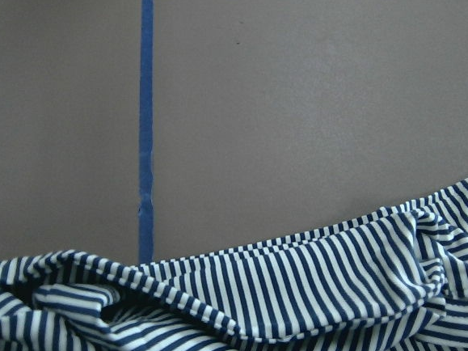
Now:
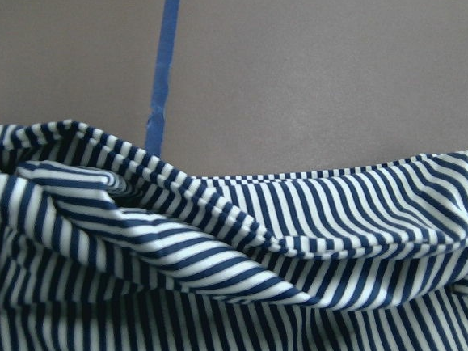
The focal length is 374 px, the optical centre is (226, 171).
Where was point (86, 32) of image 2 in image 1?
[76, 134]
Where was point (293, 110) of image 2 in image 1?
[265, 177]
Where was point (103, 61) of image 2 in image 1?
[94, 158]
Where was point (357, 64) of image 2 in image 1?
[319, 120]
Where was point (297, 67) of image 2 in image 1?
[264, 134]
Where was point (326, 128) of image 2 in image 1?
[296, 190]
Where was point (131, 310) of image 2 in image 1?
out of view
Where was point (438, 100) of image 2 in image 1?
[398, 143]
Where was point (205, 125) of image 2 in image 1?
[189, 205]
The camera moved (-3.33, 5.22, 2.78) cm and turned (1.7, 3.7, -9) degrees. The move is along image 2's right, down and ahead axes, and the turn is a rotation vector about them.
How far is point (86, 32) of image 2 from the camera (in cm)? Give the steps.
Same point in image 1: (76, 134)
Lens distortion: small
Without the rotation = (76, 134) rotated by (-1.7, -3.7, 9) degrees = (55, 119)
Disparity in y = 119 − 32 = 87 px
Pixels from centre = 119 − 171 = -52 px
Depth = (focal length × move down − pixels from centre × move ahead) / disparity = (374 × 5.22 − (-52) × 2.78) / 87 = (1952.28 − (-144.56)) / 87 = 2096.84 / 87 = 24.1 cm
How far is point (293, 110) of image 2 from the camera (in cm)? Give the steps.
Same point in image 1: (265, 177)
Lens distortion: small
Without the rotation = (265, 177) rotated by (-1.7, -3.7, 9) degrees = (239, 192)
Disparity in y = 192 − 110 = 82 px
Pixels from centre = 192 − 171 = 21 px
Depth = (focal length × move down − pixels from centre × move ahead) / disparity = (374 × 5.22 − 21 × 2.78) / 82 = (1952.28 − 58.38) / 82 = 1893.9 / 82 = 23.1 cm
